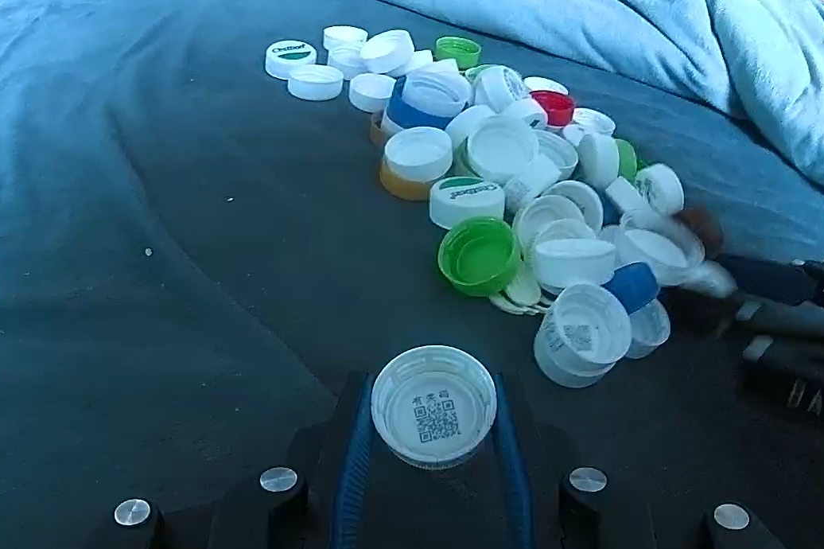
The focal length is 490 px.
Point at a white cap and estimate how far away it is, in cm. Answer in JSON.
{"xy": [433, 402], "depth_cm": 11.1}
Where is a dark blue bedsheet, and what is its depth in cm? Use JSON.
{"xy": [83, 259], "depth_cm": 15.0}
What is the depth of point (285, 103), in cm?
23.8
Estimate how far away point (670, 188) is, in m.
0.212
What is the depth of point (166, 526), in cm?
6.5
